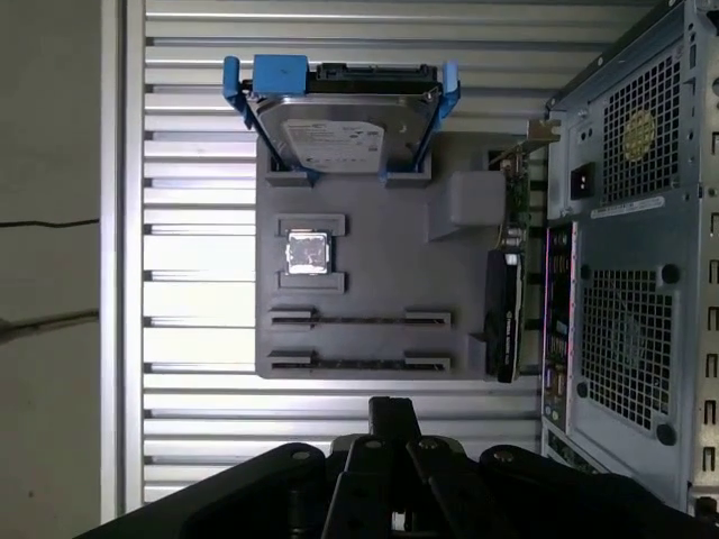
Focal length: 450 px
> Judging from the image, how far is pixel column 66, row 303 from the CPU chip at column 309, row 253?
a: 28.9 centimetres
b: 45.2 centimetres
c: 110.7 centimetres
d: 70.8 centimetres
c
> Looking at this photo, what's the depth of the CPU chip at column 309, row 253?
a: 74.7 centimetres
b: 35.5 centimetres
b
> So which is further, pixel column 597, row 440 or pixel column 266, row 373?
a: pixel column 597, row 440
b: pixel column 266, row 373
b
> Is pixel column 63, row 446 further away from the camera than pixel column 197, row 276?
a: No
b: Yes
b
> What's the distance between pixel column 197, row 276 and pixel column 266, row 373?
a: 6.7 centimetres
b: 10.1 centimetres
b
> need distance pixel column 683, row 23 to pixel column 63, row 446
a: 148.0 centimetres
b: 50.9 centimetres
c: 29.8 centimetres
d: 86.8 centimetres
a
